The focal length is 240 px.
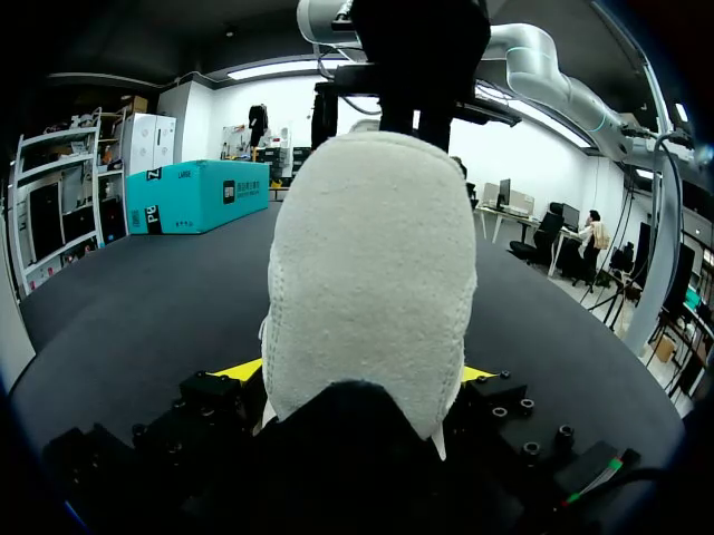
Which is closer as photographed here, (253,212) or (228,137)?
(253,212)

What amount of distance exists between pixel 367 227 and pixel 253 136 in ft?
9.291

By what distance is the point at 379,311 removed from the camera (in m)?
0.061

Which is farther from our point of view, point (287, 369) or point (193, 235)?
point (193, 235)

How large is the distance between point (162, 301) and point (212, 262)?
0.369 ft

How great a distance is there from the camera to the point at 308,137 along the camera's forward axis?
2.824m

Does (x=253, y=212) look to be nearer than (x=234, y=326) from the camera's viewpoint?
No

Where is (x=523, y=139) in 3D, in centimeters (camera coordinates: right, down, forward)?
(271.1, -214.5, 258.8)

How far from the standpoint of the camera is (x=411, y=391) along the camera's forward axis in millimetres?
61

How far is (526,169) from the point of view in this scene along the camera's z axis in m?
2.783

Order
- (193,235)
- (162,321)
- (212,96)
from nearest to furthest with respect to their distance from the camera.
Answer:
(162,321)
(193,235)
(212,96)

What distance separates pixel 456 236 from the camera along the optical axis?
0.062 meters

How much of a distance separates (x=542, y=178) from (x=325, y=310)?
14.817 feet

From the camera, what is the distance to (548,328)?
0.629 feet

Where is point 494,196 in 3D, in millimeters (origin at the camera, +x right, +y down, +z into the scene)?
(2057, -1128, 2891)

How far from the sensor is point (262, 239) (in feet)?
1.315

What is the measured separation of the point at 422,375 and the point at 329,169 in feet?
0.212

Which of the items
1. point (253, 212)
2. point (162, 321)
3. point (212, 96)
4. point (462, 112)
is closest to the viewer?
point (462, 112)

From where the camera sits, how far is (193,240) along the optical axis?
1.233 ft

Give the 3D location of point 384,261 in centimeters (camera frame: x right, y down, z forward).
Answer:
(0.8, -0.3, 6.2)

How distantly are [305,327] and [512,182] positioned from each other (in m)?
4.031

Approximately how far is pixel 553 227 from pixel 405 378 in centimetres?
326.0

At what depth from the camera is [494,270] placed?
350 millimetres
